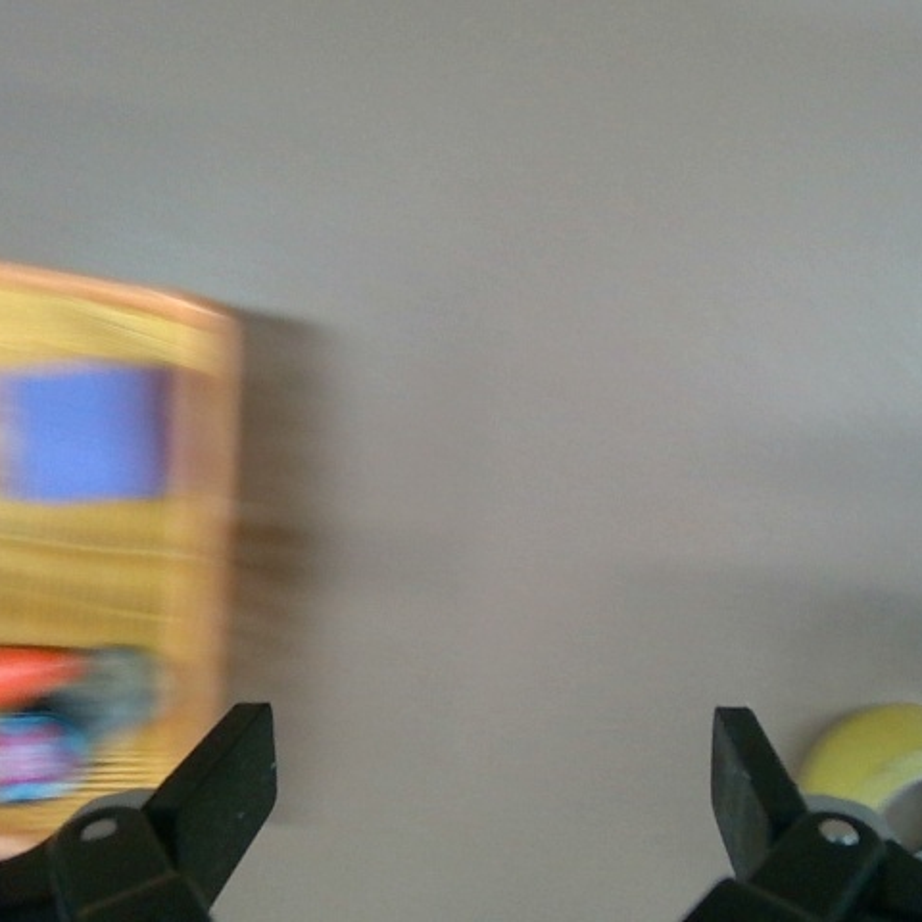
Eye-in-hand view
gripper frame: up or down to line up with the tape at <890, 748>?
down

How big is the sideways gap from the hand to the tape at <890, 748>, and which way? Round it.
19cm to the right

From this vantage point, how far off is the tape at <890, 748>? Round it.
around 37cm

